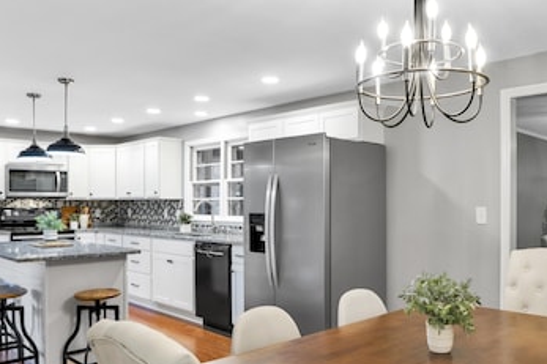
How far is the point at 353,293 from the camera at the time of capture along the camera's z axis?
2.46 metres

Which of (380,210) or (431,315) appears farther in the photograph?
(380,210)

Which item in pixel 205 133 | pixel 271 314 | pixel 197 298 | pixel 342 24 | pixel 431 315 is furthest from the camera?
pixel 205 133

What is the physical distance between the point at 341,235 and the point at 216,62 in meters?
1.60

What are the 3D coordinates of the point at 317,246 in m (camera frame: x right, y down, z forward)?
(0.35, 0.50, 3.74)

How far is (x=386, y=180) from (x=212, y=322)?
2292 millimetres

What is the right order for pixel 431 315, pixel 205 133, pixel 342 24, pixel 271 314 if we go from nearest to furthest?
pixel 431 315 → pixel 271 314 → pixel 342 24 → pixel 205 133

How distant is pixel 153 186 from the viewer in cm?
673

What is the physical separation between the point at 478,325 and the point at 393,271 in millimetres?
1955

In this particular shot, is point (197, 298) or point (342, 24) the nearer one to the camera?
point (342, 24)

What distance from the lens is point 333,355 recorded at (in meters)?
1.74

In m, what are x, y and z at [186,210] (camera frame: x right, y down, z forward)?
(-1.10, 0.38, 6.65)

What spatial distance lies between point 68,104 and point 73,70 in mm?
1447

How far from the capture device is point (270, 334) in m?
2.09

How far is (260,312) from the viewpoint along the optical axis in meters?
2.11

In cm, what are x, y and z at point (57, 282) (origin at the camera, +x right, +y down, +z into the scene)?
(-161, 77, 391)

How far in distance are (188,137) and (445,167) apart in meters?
3.87

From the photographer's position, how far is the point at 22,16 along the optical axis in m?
3.02

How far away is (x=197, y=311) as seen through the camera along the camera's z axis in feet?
17.1

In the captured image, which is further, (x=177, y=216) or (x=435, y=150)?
(x=177, y=216)

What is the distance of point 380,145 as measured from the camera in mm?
4174

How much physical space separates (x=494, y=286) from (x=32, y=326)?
365 cm

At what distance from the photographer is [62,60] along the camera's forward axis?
152 inches
